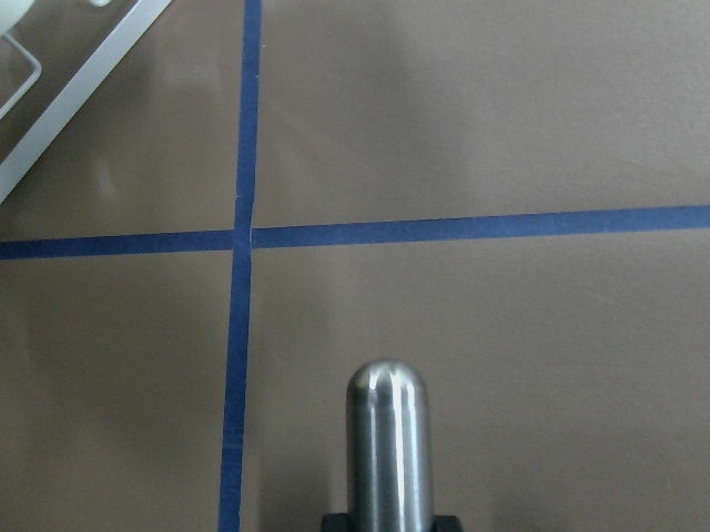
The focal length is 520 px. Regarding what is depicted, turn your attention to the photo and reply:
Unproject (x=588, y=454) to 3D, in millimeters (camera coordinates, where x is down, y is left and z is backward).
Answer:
(71, -89, -197)

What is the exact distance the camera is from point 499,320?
21.4 cm

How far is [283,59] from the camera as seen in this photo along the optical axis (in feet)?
0.853

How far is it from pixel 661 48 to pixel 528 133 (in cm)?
6.8

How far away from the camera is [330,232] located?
0.777ft

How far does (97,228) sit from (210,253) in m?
0.065

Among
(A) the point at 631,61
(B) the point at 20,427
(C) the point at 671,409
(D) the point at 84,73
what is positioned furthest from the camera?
(D) the point at 84,73

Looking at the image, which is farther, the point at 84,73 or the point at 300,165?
the point at 84,73

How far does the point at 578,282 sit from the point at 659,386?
49mm

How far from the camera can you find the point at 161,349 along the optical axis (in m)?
0.241

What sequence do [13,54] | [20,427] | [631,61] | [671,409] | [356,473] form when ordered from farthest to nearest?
[13,54] > [20,427] > [631,61] > [671,409] > [356,473]

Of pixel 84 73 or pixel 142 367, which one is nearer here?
pixel 142 367

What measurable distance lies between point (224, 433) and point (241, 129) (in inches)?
5.72

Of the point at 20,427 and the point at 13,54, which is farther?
the point at 13,54

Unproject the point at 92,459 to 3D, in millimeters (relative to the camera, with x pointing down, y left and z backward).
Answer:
(88, 121, -237)

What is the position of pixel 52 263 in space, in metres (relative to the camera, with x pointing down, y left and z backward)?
(-0.003, 0.154, -0.263)

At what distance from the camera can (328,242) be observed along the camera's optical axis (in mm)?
236

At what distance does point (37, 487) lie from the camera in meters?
0.239

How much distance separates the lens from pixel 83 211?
0.265 meters

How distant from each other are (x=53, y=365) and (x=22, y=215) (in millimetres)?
84

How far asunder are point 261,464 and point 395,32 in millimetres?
210

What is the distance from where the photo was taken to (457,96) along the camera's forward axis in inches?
9.34

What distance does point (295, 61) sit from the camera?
0.847 feet
